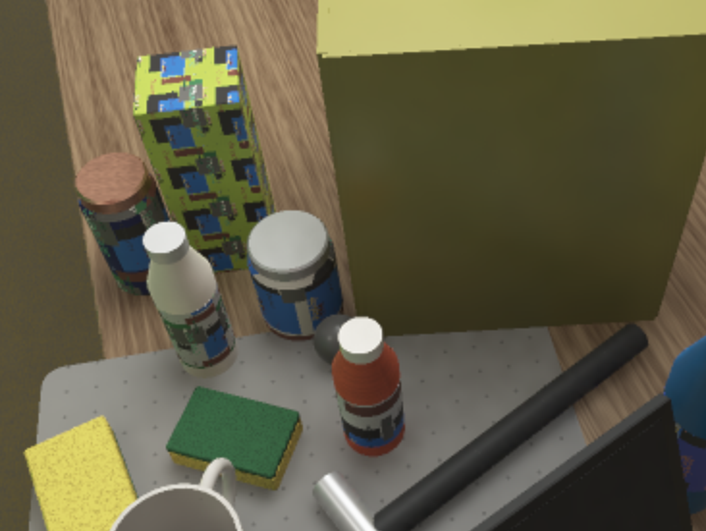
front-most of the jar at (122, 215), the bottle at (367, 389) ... the bottle
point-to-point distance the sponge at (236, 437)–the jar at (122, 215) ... 201 mm
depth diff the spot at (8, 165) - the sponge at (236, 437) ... 1638 mm
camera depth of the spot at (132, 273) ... 794 mm
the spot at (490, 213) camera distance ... 652 mm
